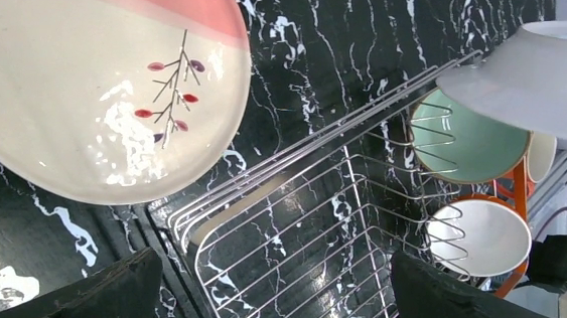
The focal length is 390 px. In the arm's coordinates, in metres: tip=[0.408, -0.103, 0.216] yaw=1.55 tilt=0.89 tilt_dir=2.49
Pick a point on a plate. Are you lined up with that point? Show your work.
Plate: at (105, 68)
Where the gripper would land, going straight down: (132, 193)
Gap right in the image ≈ -0.014 m
Gap up in the image ≈ 0.090 m
Image right, in the arm's axes = (cos(yaw), sin(yaw)) = (cos(1.55), sin(1.55)) = (0.021, 1.000)
Image up, in the arm's axes = (-sin(yaw), cos(yaw)) = (-1.000, 0.021)
Move = gap right × image right + gap up × image up = -0.014 × (0.021, 1.000) + 0.090 × (-1.000, 0.021) = (-0.090, -0.012) m
Goal = tip + move = (0.408, -0.103) + (-0.090, -0.012) = (0.318, -0.115) m
Distance to move = √((-0.090)² + (-0.012)²) = 0.091 m
Lined up (within 0.02 m)? 0.091 ≥ 0.02, so no
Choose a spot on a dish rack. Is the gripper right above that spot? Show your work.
Dish rack: at (286, 248)
Where the gripper would land, going straight down: (132, 193)
Gap right in the image ≈ 0.159 m
Gap up in the image ≈ -0.074 m
Image right, in the arm's axes = (cos(yaw), sin(yaw)) = (cos(1.55), sin(1.55)) = (0.021, 1.000)
Image up, in the arm's axes = (-sin(yaw), cos(yaw)) = (-1.000, 0.021)
Move = gap right × image right + gap up × image up = 0.159 × (0.021, 1.000) + (-0.074) × (-1.000, 0.021) = (0.077, 0.157) m
Goal = tip + move = (0.408, -0.103) + (0.077, 0.157) = (0.485, 0.054) m
Distance to move = √(0.077² + 0.157²) = 0.175 m
Lined up (within 0.02 m)? 0.175 ≥ 0.02, so no
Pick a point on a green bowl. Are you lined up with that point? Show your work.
Green bowl: at (487, 147)
Where the gripper would land, going straight down: (132, 193)
Gap right in the image ≈ 0.344 m
Gap up in the image ≈ 0.034 m
Image right, in the arm's axes = (cos(yaw), sin(yaw)) = (cos(1.55), sin(1.55)) = (0.021, 1.000)
Image up, in the arm's axes = (-sin(yaw), cos(yaw)) = (-1.000, 0.021)
Move = gap right × image right + gap up × image up = 0.344 × (0.021, 1.000) + 0.034 × (-1.000, 0.021) = (-0.027, 0.345) m
Goal = tip + move = (0.408, -0.103) + (-0.027, 0.345) = (0.381, 0.242) m
Distance to move = √((-0.027)² + 0.345²) = 0.346 m
Lined up (within 0.02 m)? 0.346 ≥ 0.02, so no
